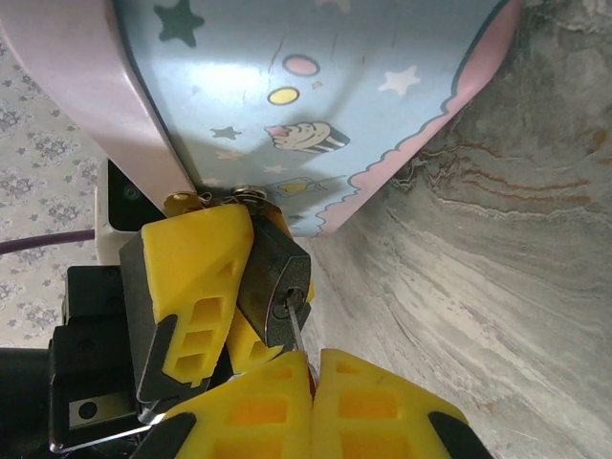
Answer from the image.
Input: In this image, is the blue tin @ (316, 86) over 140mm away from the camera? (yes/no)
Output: No.
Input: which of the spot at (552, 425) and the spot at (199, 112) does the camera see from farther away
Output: The spot at (552, 425).
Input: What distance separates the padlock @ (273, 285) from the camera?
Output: 109mm.
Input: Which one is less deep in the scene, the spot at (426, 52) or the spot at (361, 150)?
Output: The spot at (426, 52).
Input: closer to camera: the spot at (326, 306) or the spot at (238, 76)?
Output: The spot at (238, 76).
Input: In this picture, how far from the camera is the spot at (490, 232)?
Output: 112mm.
